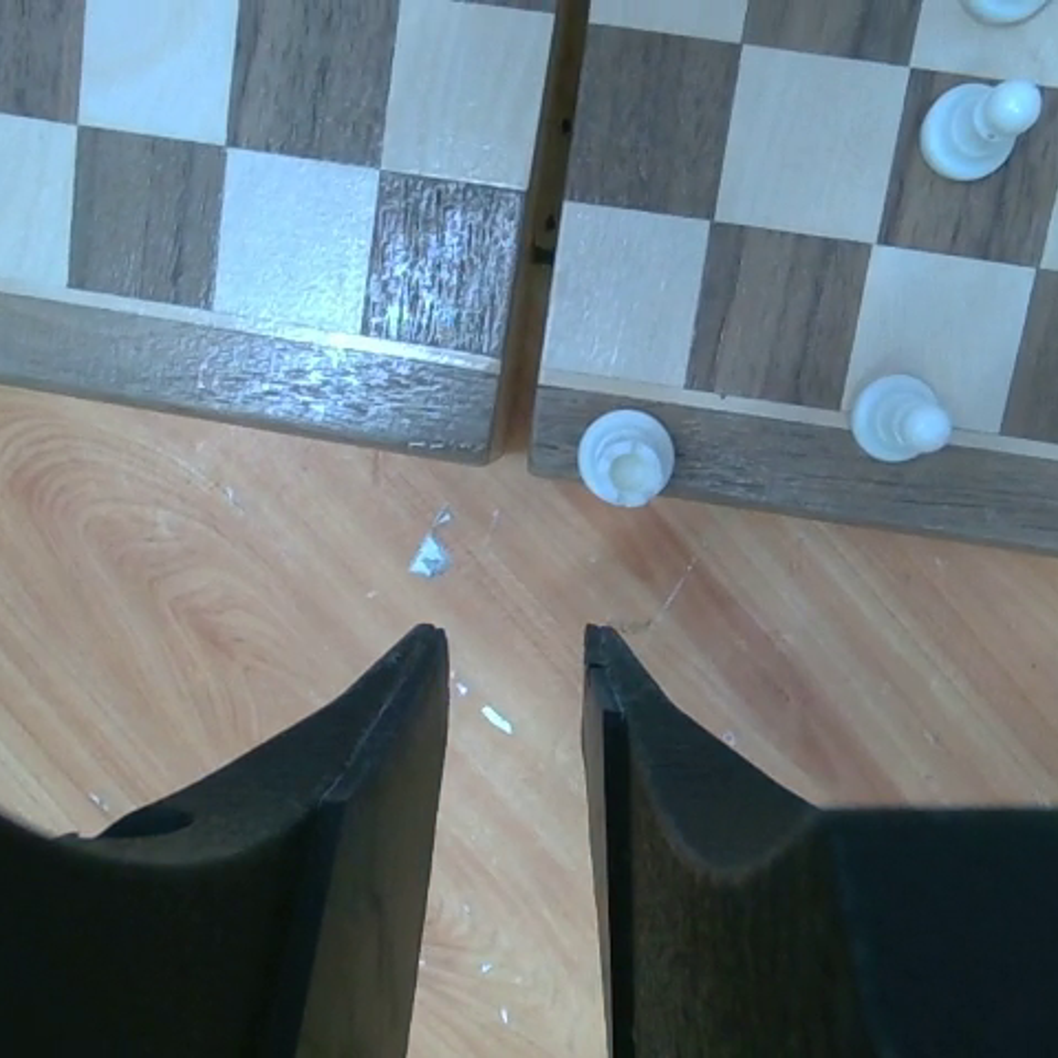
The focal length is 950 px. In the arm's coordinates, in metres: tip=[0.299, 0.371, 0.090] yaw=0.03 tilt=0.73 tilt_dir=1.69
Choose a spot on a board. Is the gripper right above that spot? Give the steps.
Board: pixel (177, 362)
Spot straight below the gripper: (547, 569)
Gap right in the image ~ -0.072 m
Gap up in the image ~ 0.045 m
Image right, in the arm's axes = (cos(yaw), sin(yaw)) = (cos(0.03), sin(0.03)) = (1.000, 0.030)
Image up, in the arm's axes = (-sin(yaw), cos(yaw)) = (-0.030, 1.000)
Move = gap right * image right + gap up * image up = -0.072 * (1.000, 0.030) + 0.045 * (-0.030, 1.000) = (-0.073, 0.043) m
New position = tip + move = (0.299, 0.371) + (-0.073, 0.043) = (0.226, 0.414) m
Distance to move = sqrt((-0.073)**2 + 0.043**2) = 0.085 m
Lined up (within 0.02 m)? 0.085 >= 0.02, so no
